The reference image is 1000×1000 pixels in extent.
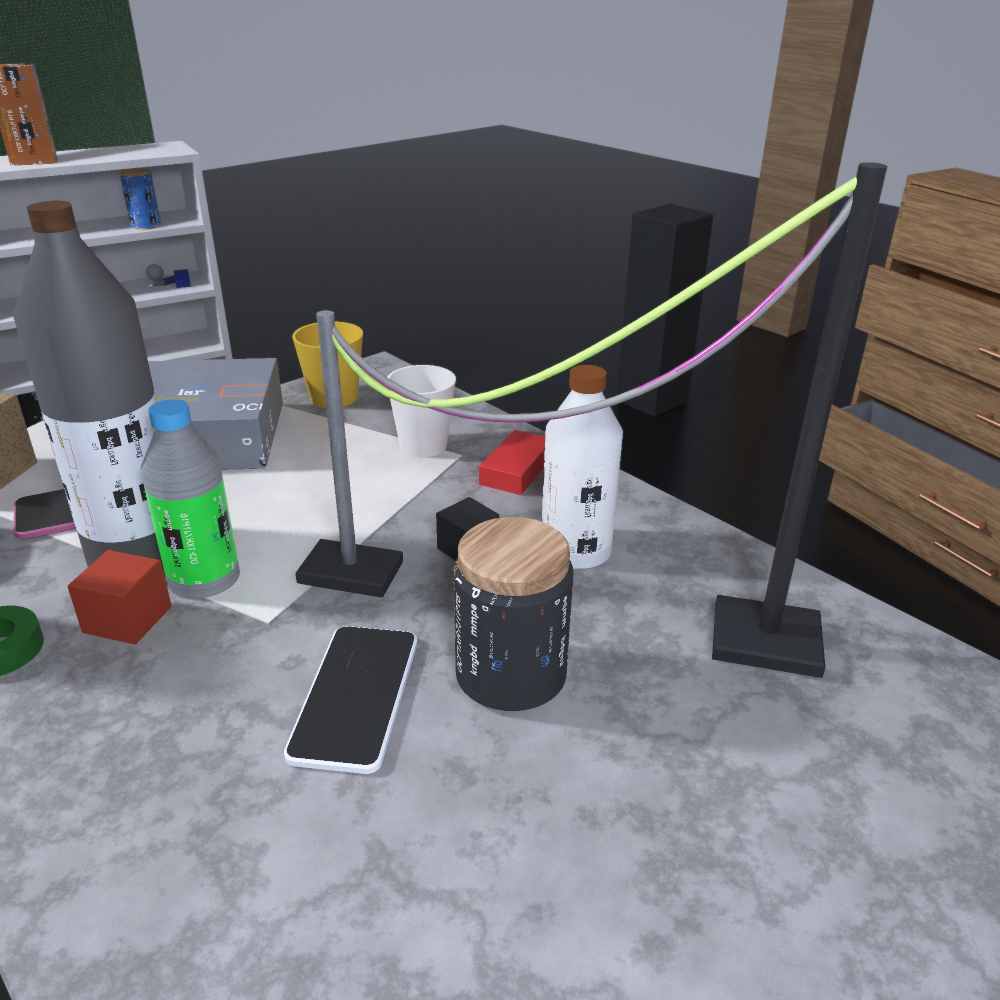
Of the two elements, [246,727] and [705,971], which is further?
[246,727]

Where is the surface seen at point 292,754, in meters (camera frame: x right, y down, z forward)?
(-0.142, 0.174, 0.608)

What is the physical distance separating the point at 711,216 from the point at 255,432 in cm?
185.2

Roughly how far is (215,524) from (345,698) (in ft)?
0.635

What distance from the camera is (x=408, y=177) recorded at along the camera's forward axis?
521.4 cm

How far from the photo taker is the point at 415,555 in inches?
32.24

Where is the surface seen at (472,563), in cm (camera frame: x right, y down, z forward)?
(-1.9, 4.3, 60.3)

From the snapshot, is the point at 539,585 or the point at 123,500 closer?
the point at 539,585

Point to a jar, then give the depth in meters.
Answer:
[512,613], 0.598 meters

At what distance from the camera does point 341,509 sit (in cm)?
74.8

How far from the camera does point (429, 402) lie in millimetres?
677

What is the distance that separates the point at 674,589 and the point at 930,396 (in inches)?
55.08

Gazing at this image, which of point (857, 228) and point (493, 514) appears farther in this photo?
point (493, 514)

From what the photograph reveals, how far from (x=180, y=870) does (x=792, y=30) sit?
301.2cm

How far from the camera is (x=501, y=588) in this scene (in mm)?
592

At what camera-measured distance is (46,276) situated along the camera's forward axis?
654mm

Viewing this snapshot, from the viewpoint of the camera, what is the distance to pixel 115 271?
2.158m

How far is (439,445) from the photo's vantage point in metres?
0.969
